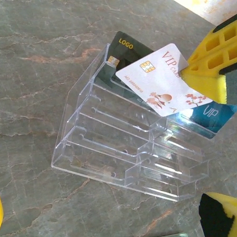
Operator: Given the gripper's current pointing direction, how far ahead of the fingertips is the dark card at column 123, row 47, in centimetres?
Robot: 13.6 centimetres from the fingertips.
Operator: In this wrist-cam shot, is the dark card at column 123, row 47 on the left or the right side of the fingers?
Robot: Going by the photo, right.
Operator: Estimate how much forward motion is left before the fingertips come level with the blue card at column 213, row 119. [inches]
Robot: Something like 6.6 inches.
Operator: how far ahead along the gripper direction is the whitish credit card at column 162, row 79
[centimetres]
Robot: The whitish credit card at column 162, row 79: 11.3 centimetres.
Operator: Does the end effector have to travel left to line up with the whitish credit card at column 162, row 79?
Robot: no
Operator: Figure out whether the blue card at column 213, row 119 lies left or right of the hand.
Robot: Right, I think.
